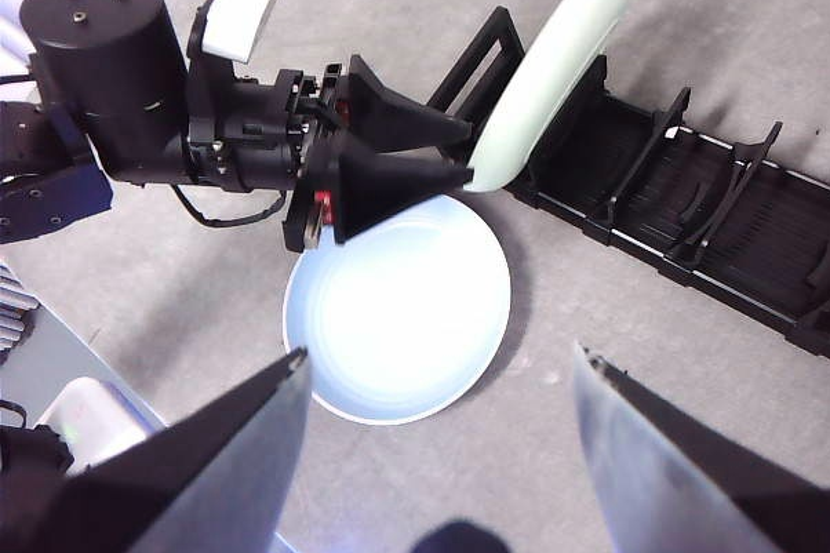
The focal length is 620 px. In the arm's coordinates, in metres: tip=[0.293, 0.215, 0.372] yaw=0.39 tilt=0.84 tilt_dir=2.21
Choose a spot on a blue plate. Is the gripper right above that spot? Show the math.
Blue plate: pixel (401, 315)
Spot straight below the gripper: (577, 482)
Offset right in the image ≈ -0.134 m
Offset up in the image ≈ 0.133 m
Image right, in the arm's axes = (cos(yaw), sin(yaw)) = (cos(0.39), sin(0.39)) = (0.925, 0.380)
Image up, in the arm's axes = (-sin(yaw), cos(yaw)) = (-0.380, 0.925)
Move = offset right × image right + offset up × image up = -0.134 × (0.925, 0.380) + 0.133 × (-0.380, 0.925) = (-0.174, 0.072) m
Goal = tip + move = (0.293, 0.215) + (-0.174, 0.072) = (0.119, 0.287) m
Distance to move = √((-0.174)² + 0.072²) = 0.188 m
Lined up (within 0.02 m)? 0.188 ≥ 0.02, so no
